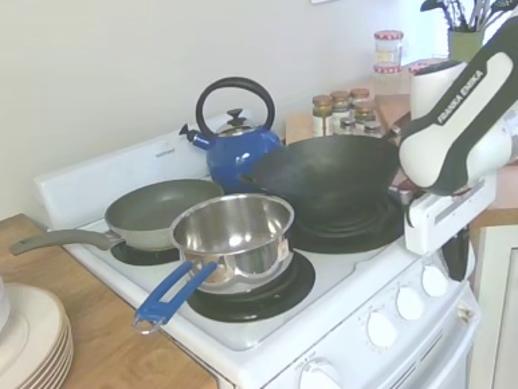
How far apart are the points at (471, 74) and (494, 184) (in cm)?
35.1
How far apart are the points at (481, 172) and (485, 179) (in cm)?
21.4
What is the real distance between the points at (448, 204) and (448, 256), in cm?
10.3
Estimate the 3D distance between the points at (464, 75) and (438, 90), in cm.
15.1
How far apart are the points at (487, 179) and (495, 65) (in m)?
0.351
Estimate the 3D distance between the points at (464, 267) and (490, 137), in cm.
29.7
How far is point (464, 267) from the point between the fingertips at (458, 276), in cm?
2.3
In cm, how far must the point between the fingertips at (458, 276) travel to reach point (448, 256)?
4.8
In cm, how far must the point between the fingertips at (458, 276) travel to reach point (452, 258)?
4.8
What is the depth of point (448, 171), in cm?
59.6
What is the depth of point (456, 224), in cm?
78.2
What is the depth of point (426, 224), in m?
0.731
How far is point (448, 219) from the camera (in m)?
0.767
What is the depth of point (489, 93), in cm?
52.5
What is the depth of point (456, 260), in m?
0.810
